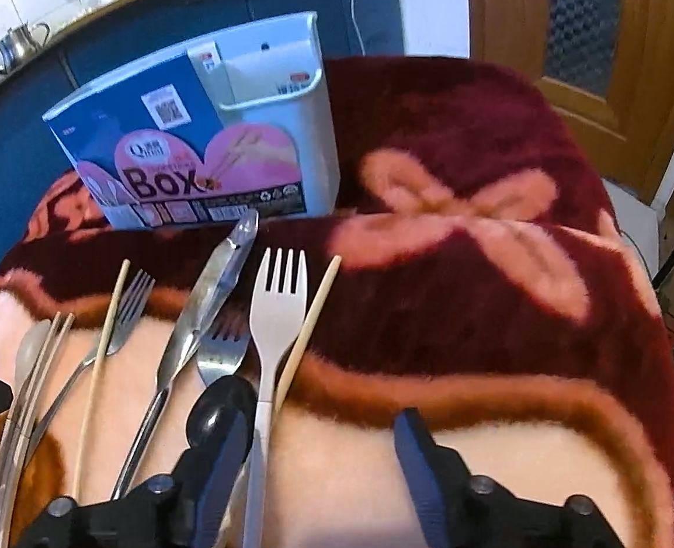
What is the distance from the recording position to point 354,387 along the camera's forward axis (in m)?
0.14

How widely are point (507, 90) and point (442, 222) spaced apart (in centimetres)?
23.3

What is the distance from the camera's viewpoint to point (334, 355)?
152 millimetres

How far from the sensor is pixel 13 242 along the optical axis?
0.50 metres

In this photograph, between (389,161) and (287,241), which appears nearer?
(287,241)

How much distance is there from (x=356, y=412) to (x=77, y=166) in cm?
23.9

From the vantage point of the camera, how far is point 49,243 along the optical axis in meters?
0.26

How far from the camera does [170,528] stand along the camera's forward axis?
0.186 ft

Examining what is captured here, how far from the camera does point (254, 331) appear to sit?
0.16 m

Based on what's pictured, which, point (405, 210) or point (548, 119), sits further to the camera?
point (548, 119)

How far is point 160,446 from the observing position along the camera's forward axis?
0.13m

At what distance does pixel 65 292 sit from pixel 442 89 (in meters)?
0.38

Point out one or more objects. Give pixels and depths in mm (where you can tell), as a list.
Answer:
- black spoon [219, 410]
- white plastic fork [271, 340]: 153 mm
- kettle [18, 45]
- wooden door [591, 37]

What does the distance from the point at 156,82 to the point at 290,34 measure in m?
0.09

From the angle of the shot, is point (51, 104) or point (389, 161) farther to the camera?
point (51, 104)

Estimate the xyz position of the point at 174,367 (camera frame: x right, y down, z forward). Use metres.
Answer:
(-0.077, 0.043, 0.153)

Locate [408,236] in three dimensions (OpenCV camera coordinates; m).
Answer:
(0.038, -0.021, 0.189)

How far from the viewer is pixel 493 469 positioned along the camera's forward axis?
111 millimetres
